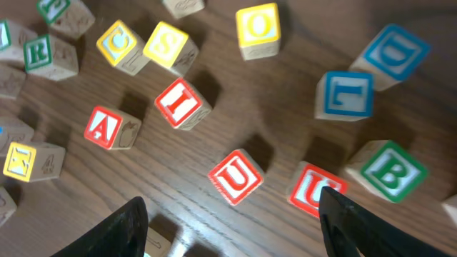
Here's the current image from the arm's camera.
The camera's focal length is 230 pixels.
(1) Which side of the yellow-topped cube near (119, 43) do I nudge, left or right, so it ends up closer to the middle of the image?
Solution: Left.
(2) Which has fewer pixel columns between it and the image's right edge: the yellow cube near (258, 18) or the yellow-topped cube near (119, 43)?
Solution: The yellow cube.
